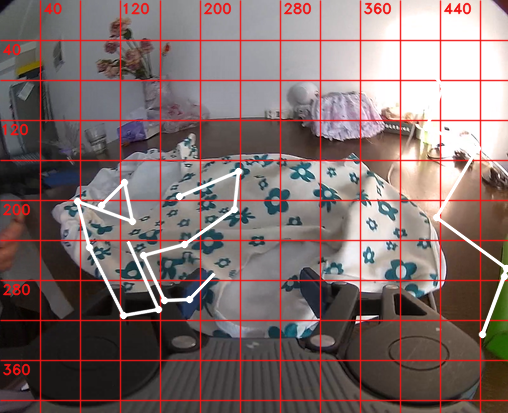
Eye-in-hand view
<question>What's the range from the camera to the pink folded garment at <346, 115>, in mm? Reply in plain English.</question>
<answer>I'd say 464 mm.</answer>
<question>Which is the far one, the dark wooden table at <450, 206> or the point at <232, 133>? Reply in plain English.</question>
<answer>The point at <232, 133> lies farther out.</answer>
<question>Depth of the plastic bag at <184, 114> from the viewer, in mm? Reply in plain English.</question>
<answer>832 mm or so.</answer>
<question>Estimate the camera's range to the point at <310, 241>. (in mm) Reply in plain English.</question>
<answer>I'd estimate 205 mm.</answer>
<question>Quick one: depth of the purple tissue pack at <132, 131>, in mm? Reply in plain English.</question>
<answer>The depth is 757 mm.</answer>
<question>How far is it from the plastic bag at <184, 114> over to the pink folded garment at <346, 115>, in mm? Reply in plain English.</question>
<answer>Roughly 629 mm in a straight line.</answer>
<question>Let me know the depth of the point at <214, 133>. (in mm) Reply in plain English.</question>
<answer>696 mm or so.</answer>
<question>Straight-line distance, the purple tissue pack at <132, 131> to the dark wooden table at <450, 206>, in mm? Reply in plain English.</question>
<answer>It comes to 941 mm.</answer>
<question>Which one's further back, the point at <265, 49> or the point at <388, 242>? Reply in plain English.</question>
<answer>That would be the point at <265, 49>.</answer>
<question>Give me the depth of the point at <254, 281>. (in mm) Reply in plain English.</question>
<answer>The point at <254, 281> sits about 180 mm away.</answer>
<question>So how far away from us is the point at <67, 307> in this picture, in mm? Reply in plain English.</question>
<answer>Estimated at 170 mm.</answer>
